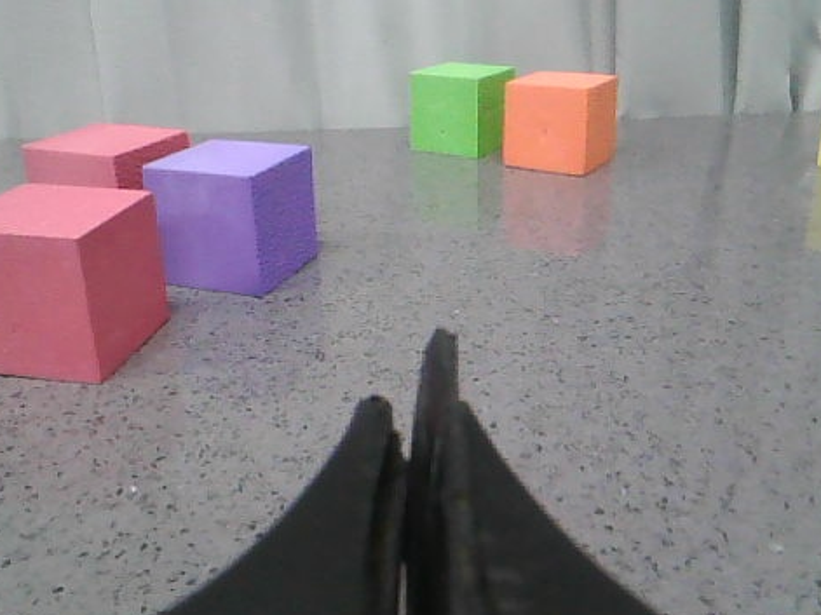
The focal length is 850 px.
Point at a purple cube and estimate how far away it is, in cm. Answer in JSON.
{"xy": [237, 216], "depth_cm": 40.0}
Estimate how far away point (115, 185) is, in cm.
43.4
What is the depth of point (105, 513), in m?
0.264
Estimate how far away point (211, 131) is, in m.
0.756
